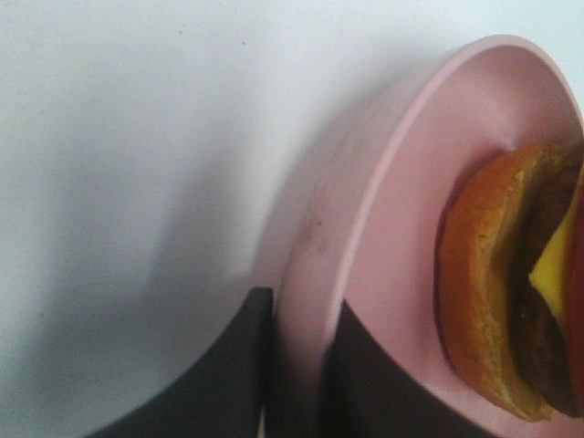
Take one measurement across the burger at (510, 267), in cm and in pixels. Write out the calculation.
True size ≈ 9.0 cm
Edges: (510, 152), (510, 411)
Size in pixels = 411 - 152 = 259 px
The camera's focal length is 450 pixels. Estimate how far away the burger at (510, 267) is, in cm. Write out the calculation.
Distance = focal length * true size / size in pixels = 450 * 9.0 / 259 = 15.6 cm
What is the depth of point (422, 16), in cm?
17.5
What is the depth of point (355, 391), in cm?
7.3
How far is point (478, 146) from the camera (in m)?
0.17
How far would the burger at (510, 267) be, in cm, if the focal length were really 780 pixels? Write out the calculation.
Distance = focal length * true size / size in pixels = 780 * 9.0 / 259 = 27.1 cm
